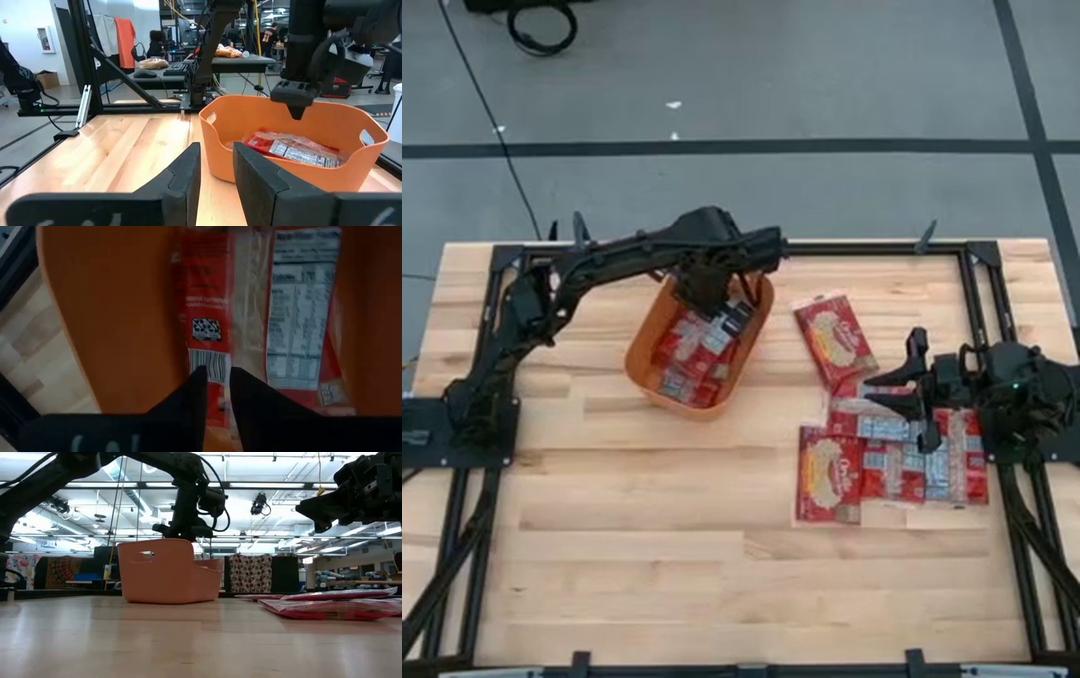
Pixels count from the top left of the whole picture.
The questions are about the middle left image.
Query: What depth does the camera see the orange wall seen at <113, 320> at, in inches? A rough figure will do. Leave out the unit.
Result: 5
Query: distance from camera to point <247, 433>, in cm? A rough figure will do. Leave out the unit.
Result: 8
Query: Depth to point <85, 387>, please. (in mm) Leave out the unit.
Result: 274
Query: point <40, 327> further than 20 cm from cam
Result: Yes
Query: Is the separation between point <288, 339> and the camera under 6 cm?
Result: No
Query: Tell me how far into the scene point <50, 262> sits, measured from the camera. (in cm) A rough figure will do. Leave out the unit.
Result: 9
